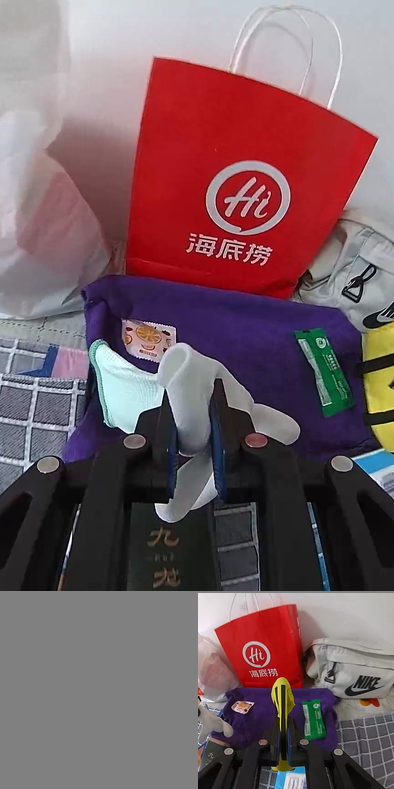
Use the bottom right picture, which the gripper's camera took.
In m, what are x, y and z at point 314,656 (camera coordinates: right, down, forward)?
(0.057, -0.104, 0.314)

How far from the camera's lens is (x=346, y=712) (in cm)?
30.1

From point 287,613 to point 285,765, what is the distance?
0.27m

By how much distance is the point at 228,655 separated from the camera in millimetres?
291

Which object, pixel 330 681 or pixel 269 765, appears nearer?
pixel 269 765

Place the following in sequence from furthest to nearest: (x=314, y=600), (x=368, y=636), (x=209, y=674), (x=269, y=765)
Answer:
(x=368, y=636), (x=209, y=674), (x=314, y=600), (x=269, y=765)

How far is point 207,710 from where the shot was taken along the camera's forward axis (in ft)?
0.53

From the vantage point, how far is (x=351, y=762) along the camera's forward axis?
2.01 inches

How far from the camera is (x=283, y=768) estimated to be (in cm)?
8.6

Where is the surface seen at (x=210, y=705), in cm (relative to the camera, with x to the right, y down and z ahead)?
(-37.1, 6.2, 37.2)

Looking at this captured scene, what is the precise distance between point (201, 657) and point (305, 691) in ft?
1.18

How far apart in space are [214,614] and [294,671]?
409 millimetres

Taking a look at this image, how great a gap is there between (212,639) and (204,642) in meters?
0.13

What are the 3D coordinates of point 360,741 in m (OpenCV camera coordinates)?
(0.171, 0.129, 0.229)

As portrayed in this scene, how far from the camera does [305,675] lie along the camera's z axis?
373mm

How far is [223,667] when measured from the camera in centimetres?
34.0

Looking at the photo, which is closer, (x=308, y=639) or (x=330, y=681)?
(x=330, y=681)

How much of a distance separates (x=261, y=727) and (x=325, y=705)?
0.614 feet

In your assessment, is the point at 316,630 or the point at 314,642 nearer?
the point at 314,642

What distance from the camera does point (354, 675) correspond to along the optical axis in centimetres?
27.2

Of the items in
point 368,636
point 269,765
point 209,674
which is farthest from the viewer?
point 368,636

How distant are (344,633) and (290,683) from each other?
26.4 centimetres

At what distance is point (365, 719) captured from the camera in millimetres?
273
